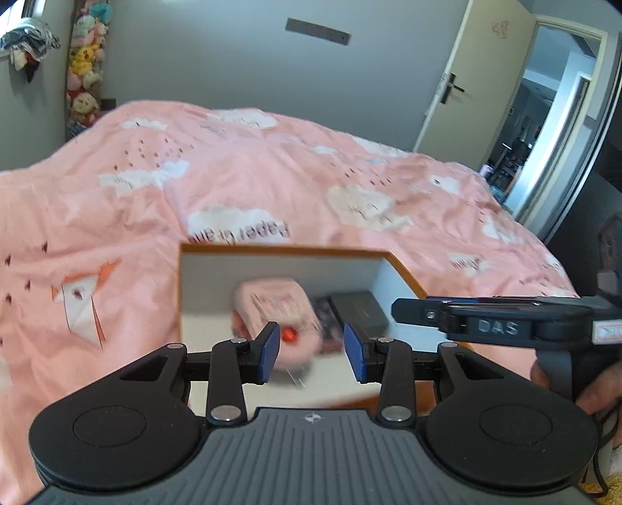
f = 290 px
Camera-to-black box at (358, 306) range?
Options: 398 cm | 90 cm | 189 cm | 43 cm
43 cm
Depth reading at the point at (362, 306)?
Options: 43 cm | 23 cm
43 cm
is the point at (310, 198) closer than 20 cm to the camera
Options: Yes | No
No
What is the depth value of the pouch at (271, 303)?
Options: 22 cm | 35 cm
35 cm
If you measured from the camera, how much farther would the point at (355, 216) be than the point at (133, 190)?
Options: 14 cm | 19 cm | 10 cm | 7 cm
19 cm
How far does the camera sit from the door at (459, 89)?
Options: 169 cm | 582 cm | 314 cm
169 cm
